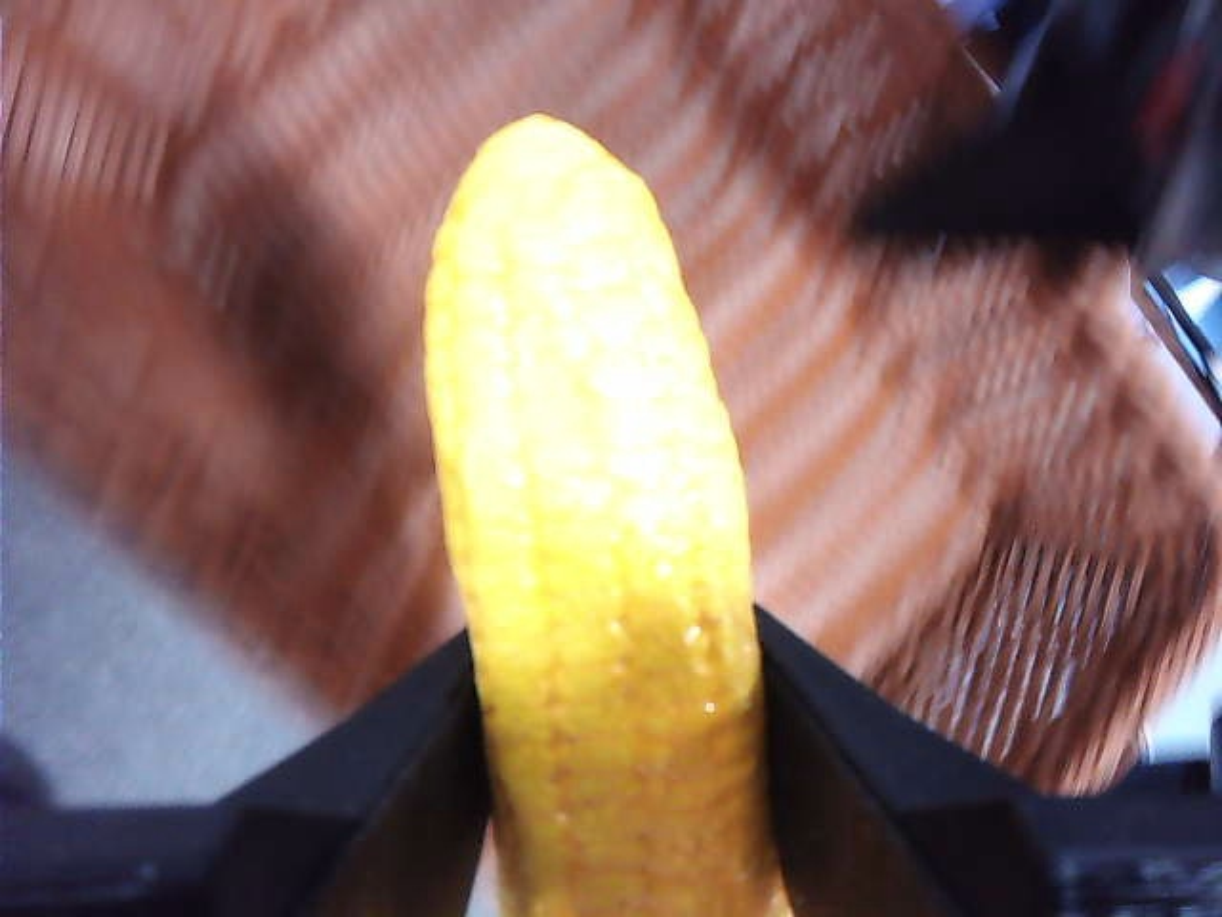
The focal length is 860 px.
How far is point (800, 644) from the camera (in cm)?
10.0
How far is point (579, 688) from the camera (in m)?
0.09
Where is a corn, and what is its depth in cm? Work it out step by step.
Location: (592, 472)
Edges: (447, 542), (746, 501)
Size in the image = √((746 − 447)² + (542 − 501)²) = 302 px
Physical size ≈ 3.4 cm
Distance from the camera = focal length × physical size / size in the image = 860 × 3.4 / 302 = 9.7 cm
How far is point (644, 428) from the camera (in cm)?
9.2
